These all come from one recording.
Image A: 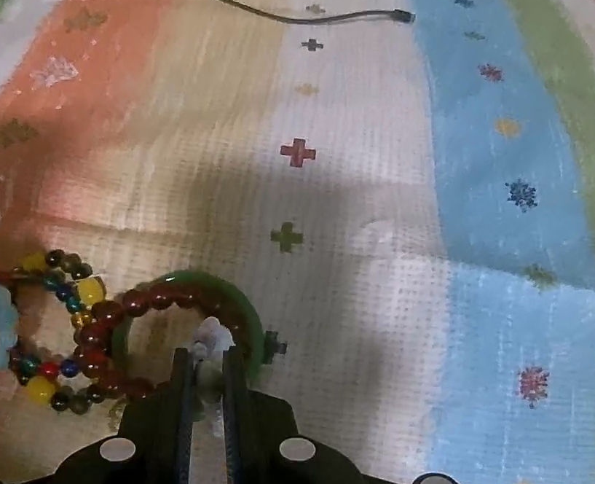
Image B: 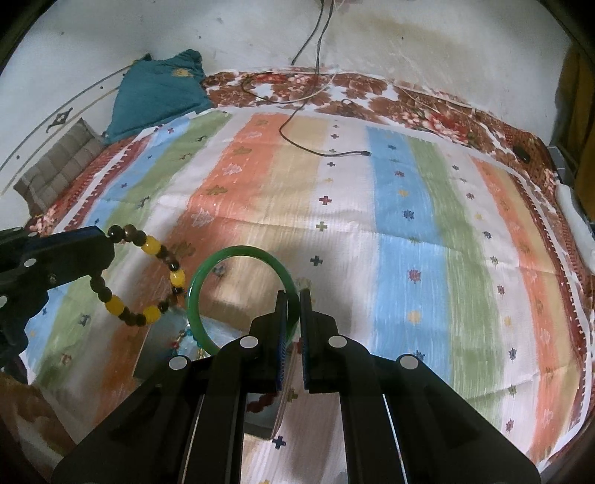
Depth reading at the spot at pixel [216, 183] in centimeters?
39.1 cm

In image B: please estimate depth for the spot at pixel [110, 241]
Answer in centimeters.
8.7 cm

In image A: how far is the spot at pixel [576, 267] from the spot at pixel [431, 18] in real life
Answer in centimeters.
23.8 cm

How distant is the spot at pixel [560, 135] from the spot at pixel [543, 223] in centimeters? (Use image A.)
9.3 cm

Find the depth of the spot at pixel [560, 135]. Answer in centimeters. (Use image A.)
29.0 cm

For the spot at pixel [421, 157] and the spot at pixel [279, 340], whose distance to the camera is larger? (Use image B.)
The spot at pixel [421, 157]

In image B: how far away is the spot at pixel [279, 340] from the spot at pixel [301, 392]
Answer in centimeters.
16.9 cm

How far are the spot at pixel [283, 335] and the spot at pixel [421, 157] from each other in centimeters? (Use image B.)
54.3 cm

